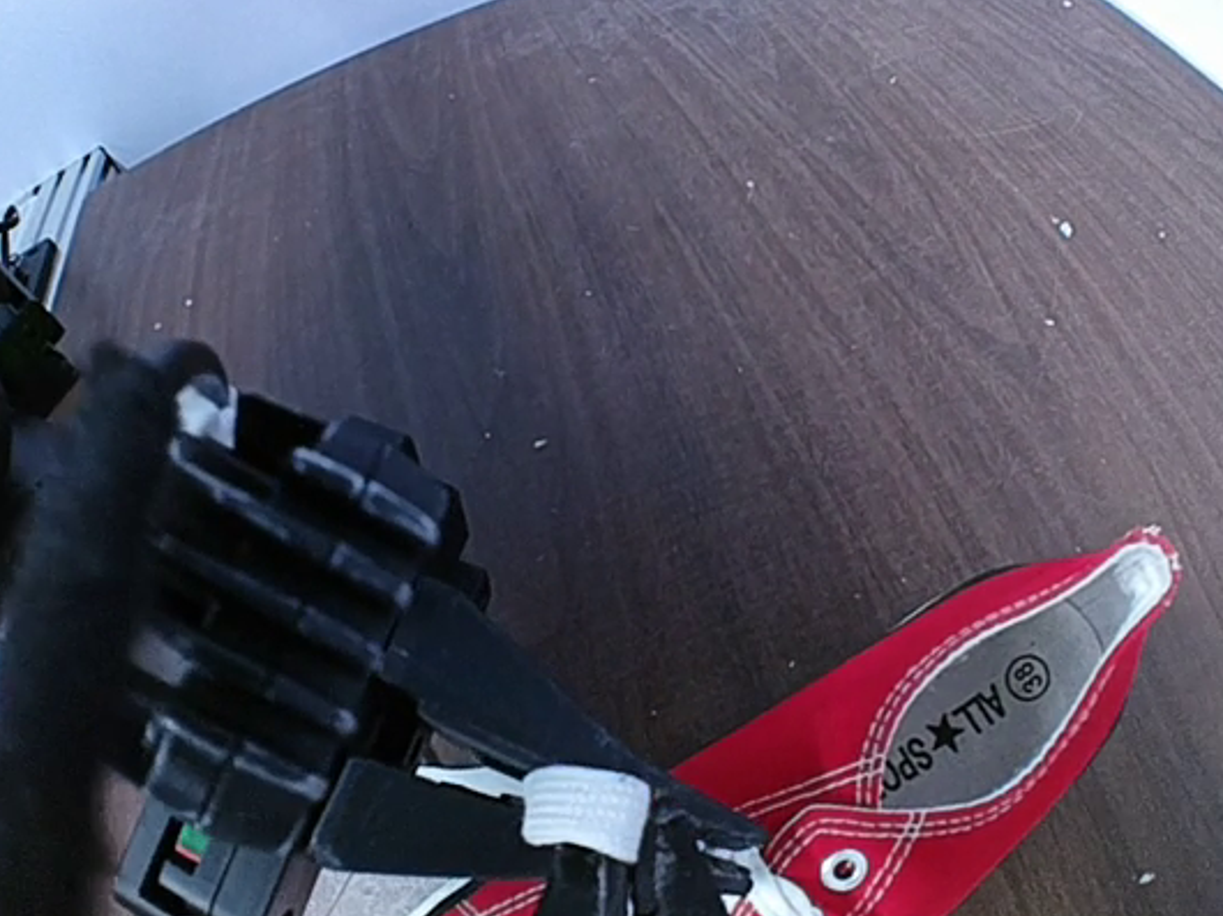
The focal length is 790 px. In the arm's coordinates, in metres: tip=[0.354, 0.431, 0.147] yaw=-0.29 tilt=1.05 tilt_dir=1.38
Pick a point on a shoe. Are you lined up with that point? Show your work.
Shoe: pixel (908, 771)
Going straight down, the gripper lands at: (707, 867)
Offset right in the image ~ 0.050 m
Offset up in the image ~ 0.015 m
Image right, in the arm's axes = (cos(yaw), sin(yaw)) = (cos(-0.29), sin(-0.29)) = (0.958, -0.286)
Image up, in the arm's axes = (-sin(yaw), cos(yaw)) = (0.286, 0.958)
Move = offset right * image right + offset up * image up = 0.050 * (0.958, -0.286) + 0.015 * (0.286, 0.958) = (0.052, 0.000) m
Goal = tip + move = (0.354, 0.431) + (0.052, 0.000) = (0.406, 0.431) m
Length of the move = sqrt(0.052**2 + 0.000**2) = 0.052 m
Lined up (within 0.02 m)? 0.052 >= 0.02, so no
